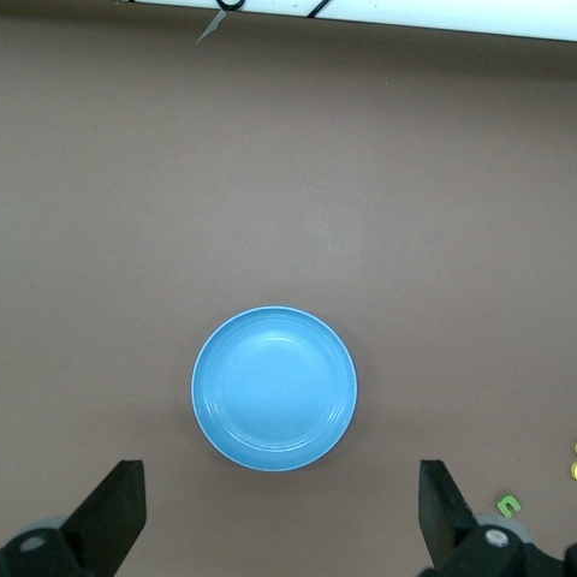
The axial distance from the jaws to the blue plate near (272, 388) is 15.9 inches.
Relative to the jaws, the side-to-side position of the blue plate is 1.6 inches to the left.
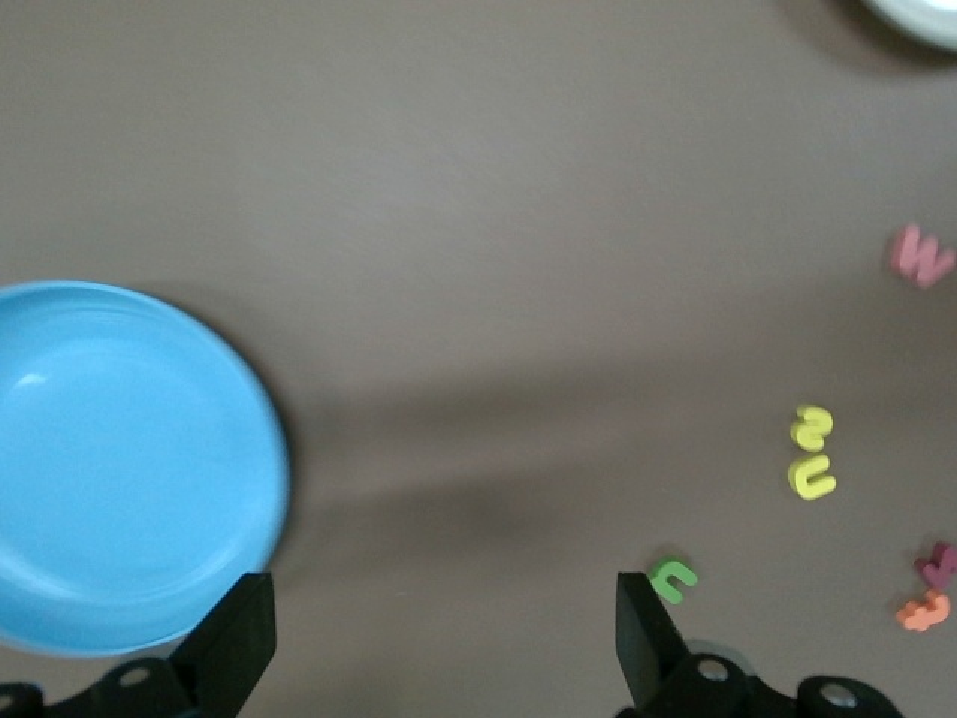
The axial distance from the jaws to the blue plate near (106, 464) is 5.8 inches.
Relative to the jaws, the side-to-side position of the blue plate near (106, 464) is 7.6 inches to the left.
